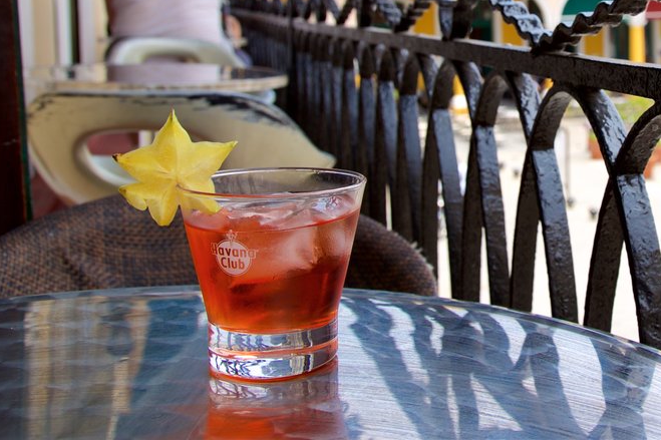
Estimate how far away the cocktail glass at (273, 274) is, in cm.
54.6
